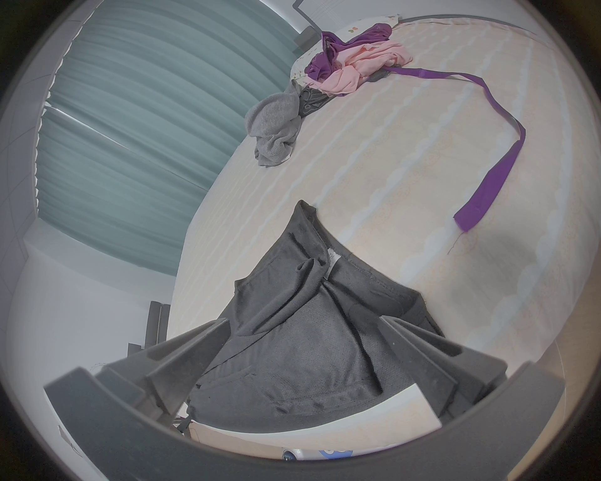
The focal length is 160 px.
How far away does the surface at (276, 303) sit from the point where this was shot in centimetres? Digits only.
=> 17.7
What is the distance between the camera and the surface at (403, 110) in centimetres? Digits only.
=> 17.1
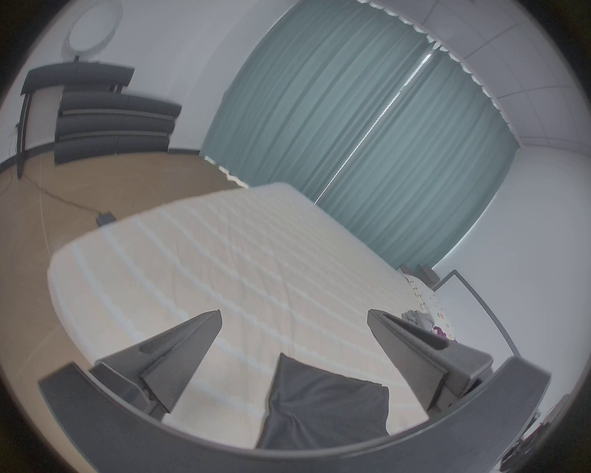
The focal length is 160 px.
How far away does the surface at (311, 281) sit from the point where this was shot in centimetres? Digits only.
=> 52.1
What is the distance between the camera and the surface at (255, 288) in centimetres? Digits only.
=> 36.8
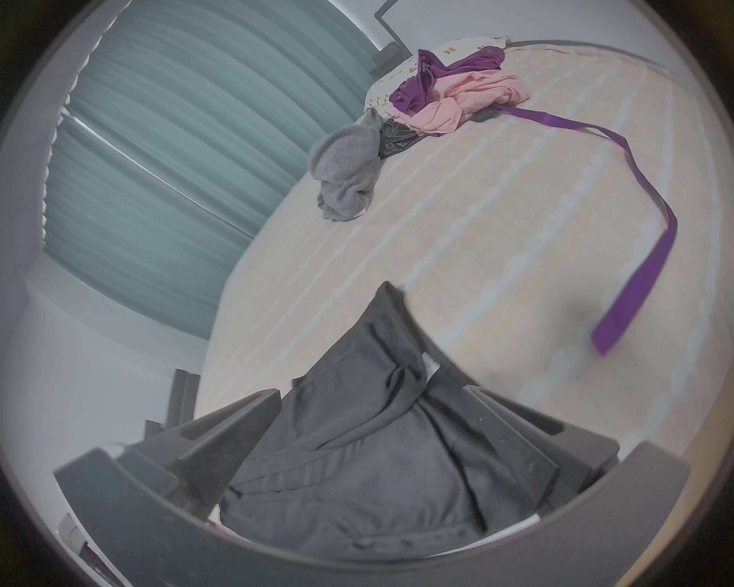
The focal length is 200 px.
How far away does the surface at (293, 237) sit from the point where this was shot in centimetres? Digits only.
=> 54.9
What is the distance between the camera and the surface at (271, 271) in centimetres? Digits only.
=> 55.3
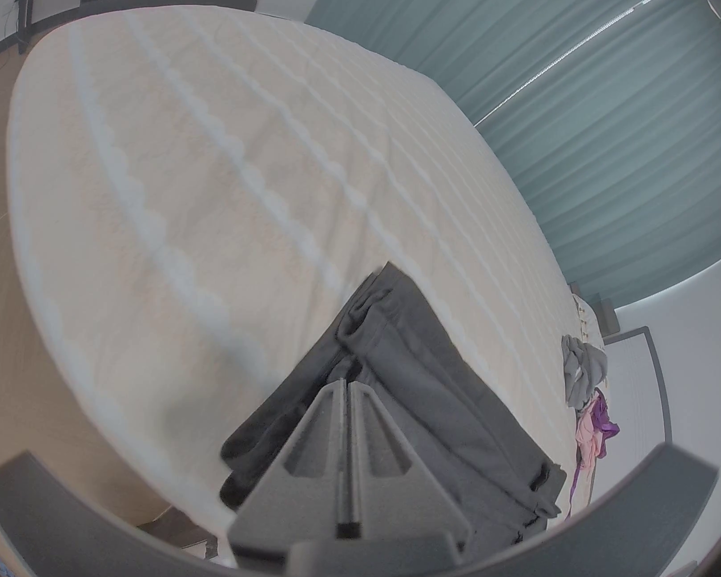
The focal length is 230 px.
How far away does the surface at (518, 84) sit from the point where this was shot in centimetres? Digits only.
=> 87.2
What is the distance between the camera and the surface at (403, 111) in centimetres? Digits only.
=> 36.5
